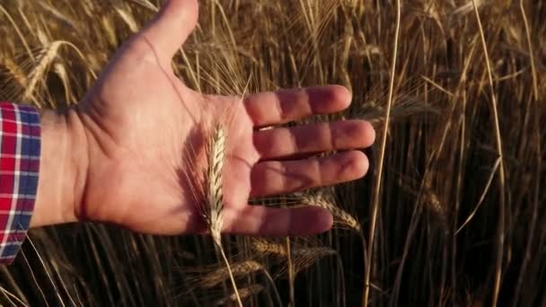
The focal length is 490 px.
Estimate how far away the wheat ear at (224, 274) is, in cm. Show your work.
Opposite edges: (198, 284), (260, 262)
Actual size ≈ 3.8 cm
Apparent size = sqrt((260 - 198)^2 + (284 - 262)^2) = 66 px
Depth = focal length * actual size / apparent size = 490 * 3.8 / 66 = 28.2 cm
